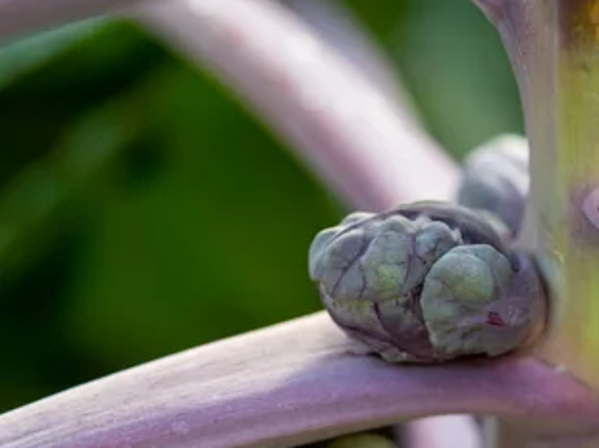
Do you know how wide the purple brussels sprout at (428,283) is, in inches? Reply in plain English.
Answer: I'd put it at 0.7 inches.
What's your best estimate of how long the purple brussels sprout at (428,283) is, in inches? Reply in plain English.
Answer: It comes to about 1.0 inches.
